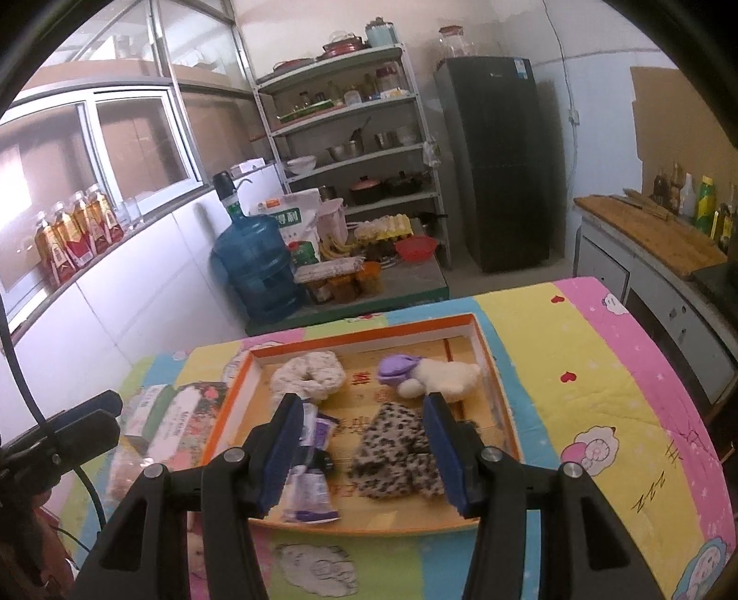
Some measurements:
Measured from the camera, the closer of pixel [420, 141] and pixel [188, 243] is pixel [188, 243].
Pixel [151, 291] lies at roughly 0.6 m from the camera.
In this image, the depth of pixel [375, 213] is roughly 2.0 m.
From where the picture was taken, pixel [448, 188] is about 2.0 m away.
Looking through the camera, pixel [529, 270] is about 1.8 m away.
